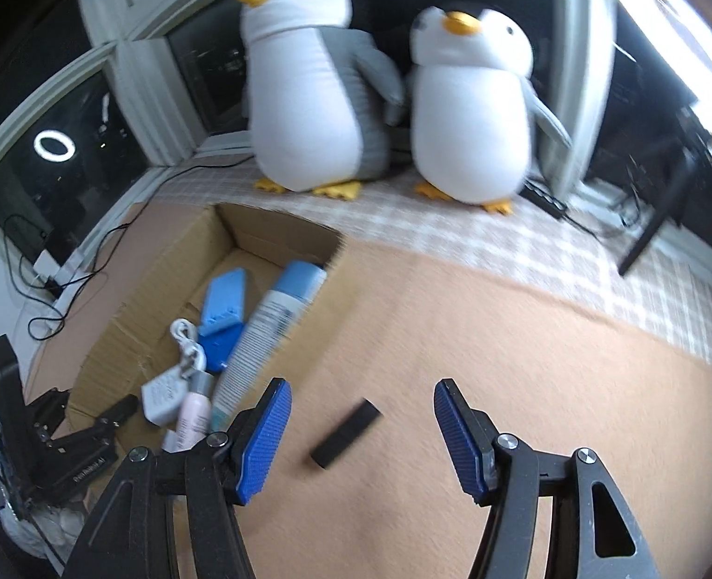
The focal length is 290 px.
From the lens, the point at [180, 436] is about 5.8 inches away.
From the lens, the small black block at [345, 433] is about 6.3 inches away.
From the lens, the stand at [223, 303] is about 8.7 inches away.
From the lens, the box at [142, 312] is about 8.5 inches away.
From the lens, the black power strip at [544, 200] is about 10.3 inches away.
